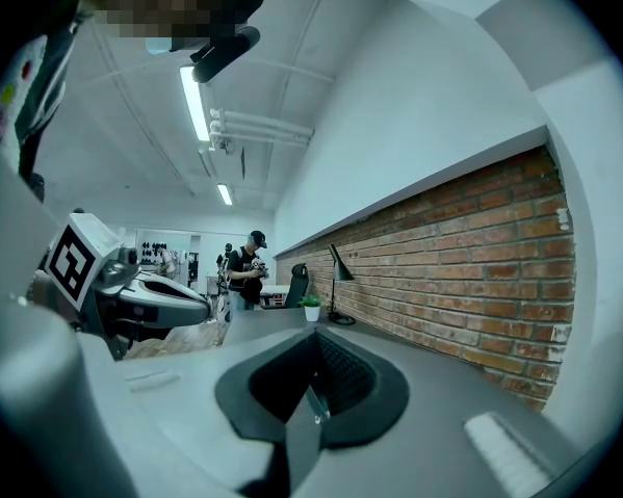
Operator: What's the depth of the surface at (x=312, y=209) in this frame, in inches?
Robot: 65 inches
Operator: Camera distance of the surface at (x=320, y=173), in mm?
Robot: 1490 millimetres
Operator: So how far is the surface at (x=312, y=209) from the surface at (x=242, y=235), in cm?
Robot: 419 centimetres
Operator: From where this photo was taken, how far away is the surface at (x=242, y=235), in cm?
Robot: 512 centimetres
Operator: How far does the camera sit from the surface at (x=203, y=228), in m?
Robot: 4.75 metres
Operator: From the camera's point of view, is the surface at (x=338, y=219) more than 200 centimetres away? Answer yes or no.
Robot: no
